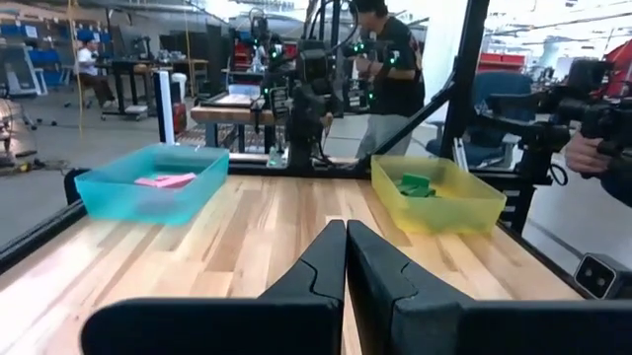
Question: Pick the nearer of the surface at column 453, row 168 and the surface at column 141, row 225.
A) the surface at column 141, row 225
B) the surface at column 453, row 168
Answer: A

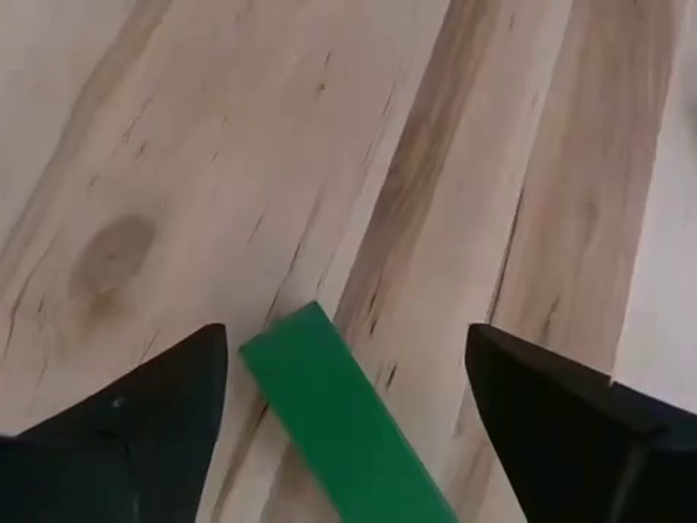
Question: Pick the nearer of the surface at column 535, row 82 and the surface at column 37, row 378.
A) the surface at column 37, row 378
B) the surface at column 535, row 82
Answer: A

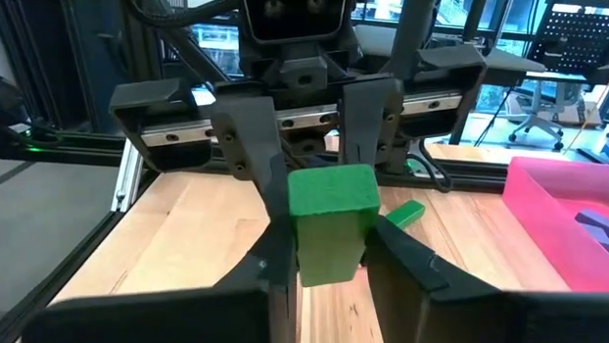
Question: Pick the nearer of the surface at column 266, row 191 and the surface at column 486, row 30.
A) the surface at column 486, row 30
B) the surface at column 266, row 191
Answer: B

